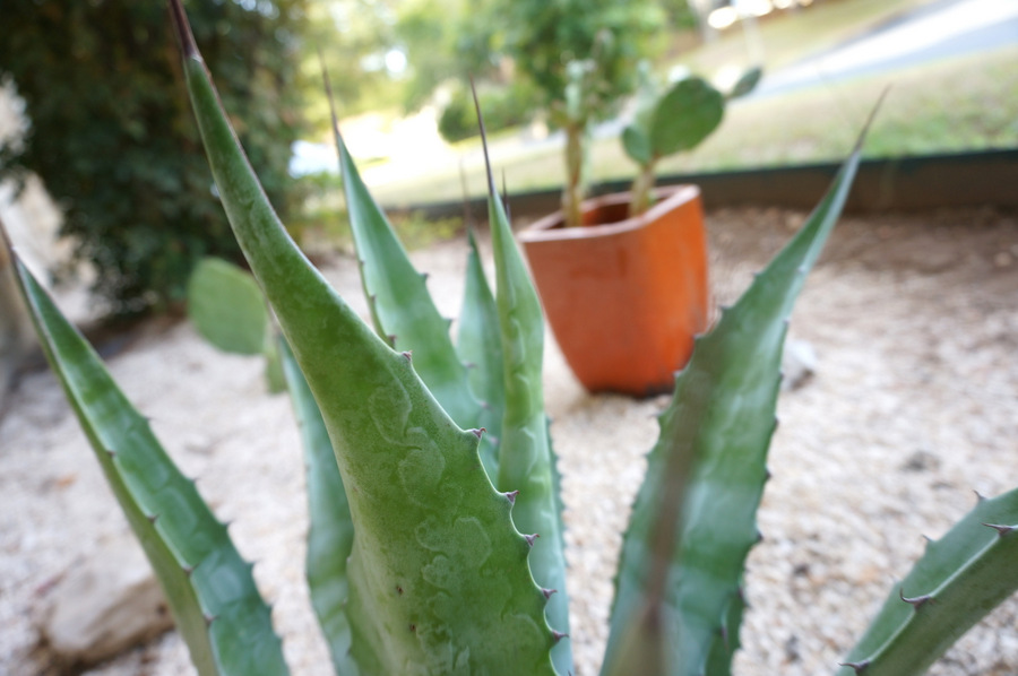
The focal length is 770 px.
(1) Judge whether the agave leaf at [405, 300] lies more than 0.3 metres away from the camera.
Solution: yes
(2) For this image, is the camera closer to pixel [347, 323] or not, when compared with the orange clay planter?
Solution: yes
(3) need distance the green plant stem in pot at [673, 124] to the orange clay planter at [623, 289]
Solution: approx. 0.29 metres
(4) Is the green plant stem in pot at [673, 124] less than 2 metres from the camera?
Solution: yes
